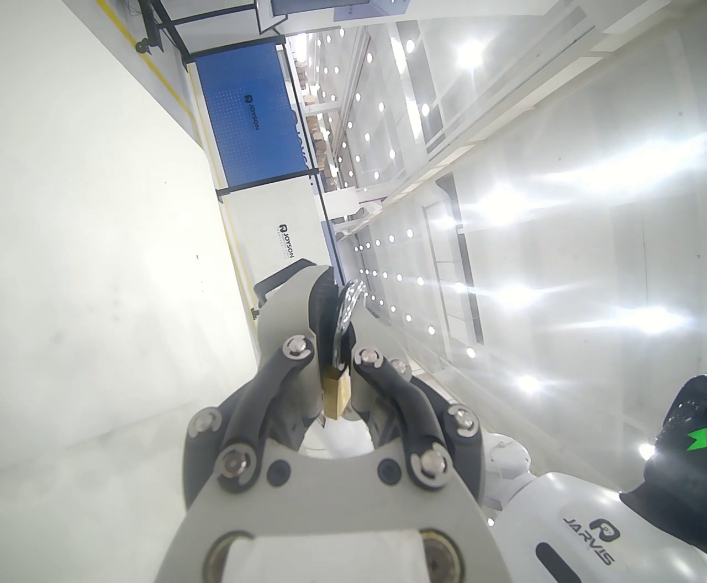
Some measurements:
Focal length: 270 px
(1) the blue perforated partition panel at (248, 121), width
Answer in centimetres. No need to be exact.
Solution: Around 90 cm, I'd say.
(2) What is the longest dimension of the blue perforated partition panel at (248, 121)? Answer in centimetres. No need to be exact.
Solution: About 147 cm.
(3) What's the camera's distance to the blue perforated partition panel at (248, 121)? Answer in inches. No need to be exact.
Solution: Somewhere near 112 in.
